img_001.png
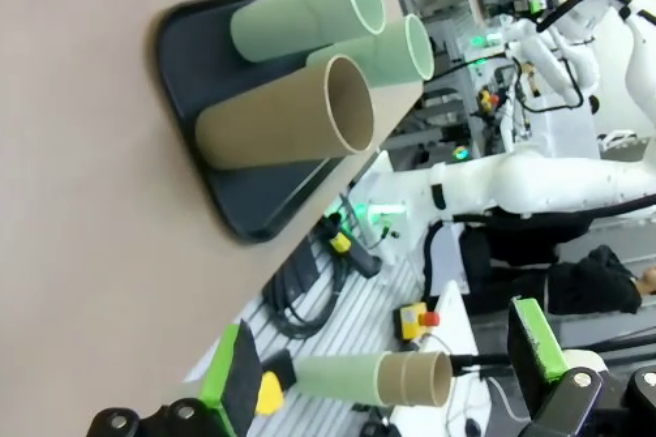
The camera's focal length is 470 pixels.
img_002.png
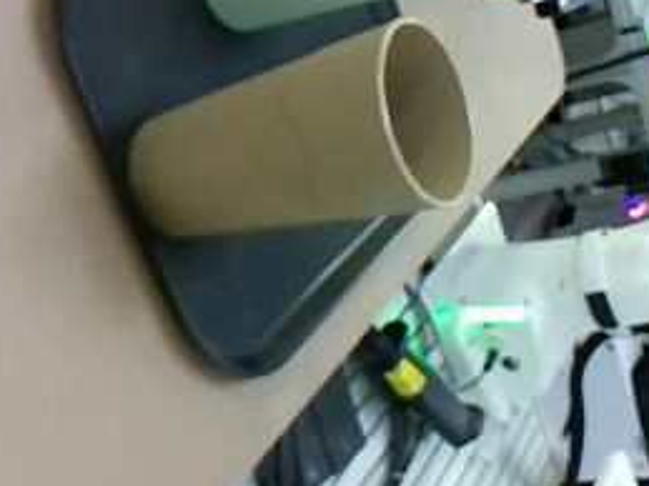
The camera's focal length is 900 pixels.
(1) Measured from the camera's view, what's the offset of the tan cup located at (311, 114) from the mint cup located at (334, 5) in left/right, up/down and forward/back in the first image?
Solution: 12 millimeters left, 110 millimeters down, 66 millimeters back
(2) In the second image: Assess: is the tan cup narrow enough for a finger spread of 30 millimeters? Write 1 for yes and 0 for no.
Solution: 0
